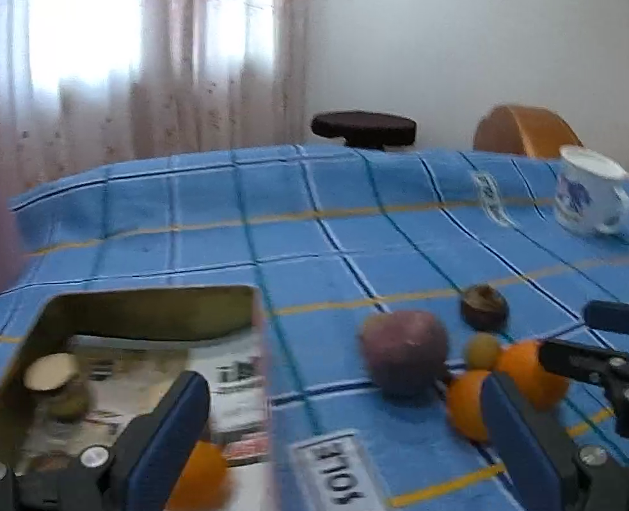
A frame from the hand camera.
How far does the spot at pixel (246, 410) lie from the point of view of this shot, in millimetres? Somewhere near 201 millimetres.
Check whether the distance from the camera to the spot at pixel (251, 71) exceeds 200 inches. no
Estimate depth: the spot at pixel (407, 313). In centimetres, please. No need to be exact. Maybe 21 centimetres.
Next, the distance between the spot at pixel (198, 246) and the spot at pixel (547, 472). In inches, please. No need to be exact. Best guess: 14 inches.
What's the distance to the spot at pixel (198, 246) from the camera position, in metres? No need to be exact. The camera is 0.37 metres from the spot at pixel (198, 246).
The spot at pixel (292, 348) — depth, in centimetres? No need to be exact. Looks like 25 centimetres.
